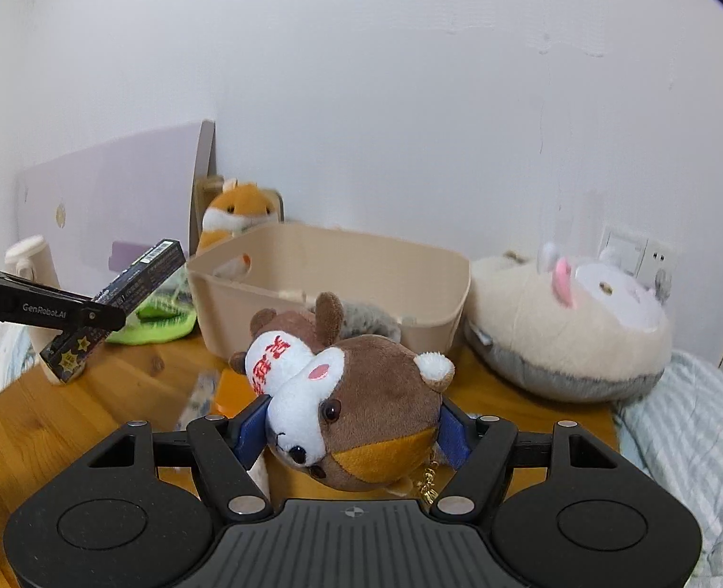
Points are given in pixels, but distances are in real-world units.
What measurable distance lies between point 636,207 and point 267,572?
0.667 meters

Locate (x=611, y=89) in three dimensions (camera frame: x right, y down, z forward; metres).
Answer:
(0.406, -0.343, 0.397)

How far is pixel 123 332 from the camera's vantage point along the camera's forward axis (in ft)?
1.400

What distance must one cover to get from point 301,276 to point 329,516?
1.604 ft

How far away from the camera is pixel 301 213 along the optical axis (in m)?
0.700

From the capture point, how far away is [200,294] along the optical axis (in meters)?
0.349

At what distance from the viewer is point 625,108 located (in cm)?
39.9

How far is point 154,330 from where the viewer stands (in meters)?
0.441

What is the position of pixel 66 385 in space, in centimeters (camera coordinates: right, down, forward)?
(-37.6, 10.8, 32.3)

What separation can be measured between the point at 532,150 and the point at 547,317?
330mm

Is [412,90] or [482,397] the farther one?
[412,90]

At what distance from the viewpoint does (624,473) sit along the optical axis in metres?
0.054

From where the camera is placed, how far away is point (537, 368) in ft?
1.043

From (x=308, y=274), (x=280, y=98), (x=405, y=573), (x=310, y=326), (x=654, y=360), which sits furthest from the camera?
(x=280, y=98)

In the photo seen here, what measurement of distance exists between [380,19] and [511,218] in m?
0.424

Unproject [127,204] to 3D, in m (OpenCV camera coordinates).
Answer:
(-0.614, -0.248, 0.766)

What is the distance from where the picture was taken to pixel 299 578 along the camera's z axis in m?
0.037

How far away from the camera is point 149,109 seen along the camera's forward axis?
72.8cm

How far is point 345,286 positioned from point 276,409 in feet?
1.326

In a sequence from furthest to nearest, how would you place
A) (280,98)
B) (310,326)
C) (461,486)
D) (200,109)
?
1. (200,109)
2. (280,98)
3. (310,326)
4. (461,486)

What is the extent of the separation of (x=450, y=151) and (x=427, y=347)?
0.400 m

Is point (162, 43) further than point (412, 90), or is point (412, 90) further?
point (162, 43)

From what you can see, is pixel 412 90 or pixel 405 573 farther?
pixel 412 90
